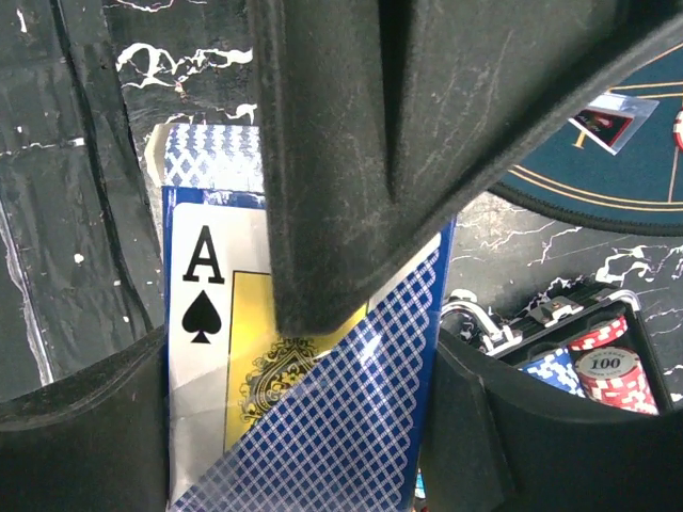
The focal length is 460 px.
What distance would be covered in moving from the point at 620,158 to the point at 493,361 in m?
0.300

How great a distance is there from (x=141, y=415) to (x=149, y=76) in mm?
258

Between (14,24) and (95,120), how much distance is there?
0.073 meters

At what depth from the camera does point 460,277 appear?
0.342 metres

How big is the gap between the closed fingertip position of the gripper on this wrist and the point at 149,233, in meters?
0.201

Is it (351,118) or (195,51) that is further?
(195,51)

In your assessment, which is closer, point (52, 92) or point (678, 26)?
point (678, 26)

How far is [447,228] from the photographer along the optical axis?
0.098 m

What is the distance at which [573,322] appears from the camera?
0.325 meters

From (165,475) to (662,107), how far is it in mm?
380

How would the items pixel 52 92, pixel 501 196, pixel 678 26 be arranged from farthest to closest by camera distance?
pixel 501 196, pixel 52 92, pixel 678 26

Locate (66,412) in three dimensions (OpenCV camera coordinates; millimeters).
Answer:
(-42, 24, 67)

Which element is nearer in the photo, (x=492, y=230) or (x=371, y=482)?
(x=371, y=482)

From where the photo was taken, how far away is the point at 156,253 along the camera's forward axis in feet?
1.017

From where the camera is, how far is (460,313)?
0.345m

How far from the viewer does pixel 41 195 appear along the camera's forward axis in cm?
29.0

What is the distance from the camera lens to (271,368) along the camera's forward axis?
104 millimetres

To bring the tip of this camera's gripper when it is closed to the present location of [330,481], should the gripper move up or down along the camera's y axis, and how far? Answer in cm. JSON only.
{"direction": "down", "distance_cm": 3.4}

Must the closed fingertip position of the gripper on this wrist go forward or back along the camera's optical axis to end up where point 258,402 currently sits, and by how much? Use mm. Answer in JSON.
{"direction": "back", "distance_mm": 42}

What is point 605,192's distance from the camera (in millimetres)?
341

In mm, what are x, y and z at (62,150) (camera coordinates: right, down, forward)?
(-183, -69, 288)

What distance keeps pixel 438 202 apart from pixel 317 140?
0.025 m

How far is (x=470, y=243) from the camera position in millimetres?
338

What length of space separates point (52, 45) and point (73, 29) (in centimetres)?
1.7

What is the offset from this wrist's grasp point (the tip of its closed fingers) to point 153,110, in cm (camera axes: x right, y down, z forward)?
(-10.8, -11.5, 14.1)

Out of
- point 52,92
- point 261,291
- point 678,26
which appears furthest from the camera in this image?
point 52,92

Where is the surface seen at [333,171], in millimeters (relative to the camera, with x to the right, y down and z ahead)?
(-2, -15, 83)
